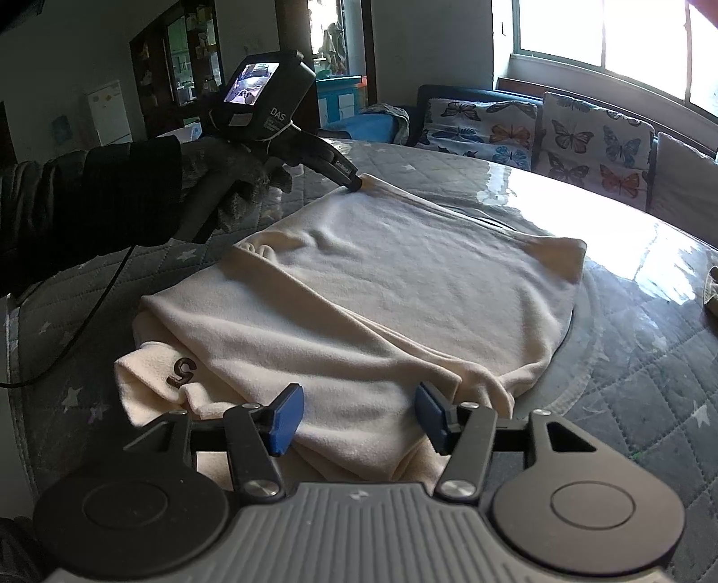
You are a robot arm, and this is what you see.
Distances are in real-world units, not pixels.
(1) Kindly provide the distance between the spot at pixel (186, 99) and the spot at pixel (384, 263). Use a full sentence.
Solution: Measured in 3D, the distance from the spot at pixel (186, 99) to the spot at pixel (384, 263) is 473.2 cm.
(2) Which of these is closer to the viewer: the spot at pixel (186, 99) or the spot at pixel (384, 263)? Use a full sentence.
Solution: In the depth comparison of the spot at pixel (186, 99) and the spot at pixel (384, 263), the closer one is the spot at pixel (384, 263).
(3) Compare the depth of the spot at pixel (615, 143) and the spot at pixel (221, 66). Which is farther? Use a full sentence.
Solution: In terms of distance to the camera, between the spot at pixel (615, 143) and the spot at pixel (221, 66) the larger belongs to the spot at pixel (221, 66).
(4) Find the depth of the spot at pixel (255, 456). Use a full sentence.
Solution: Along the camera's viewing axis, the spot at pixel (255, 456) is 6.6 cm out.
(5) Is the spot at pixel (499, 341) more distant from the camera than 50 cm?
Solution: No.
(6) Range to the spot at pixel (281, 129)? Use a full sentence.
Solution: The camera sees the spot at pixel (281, 129) at a depth of 23.3 cm.
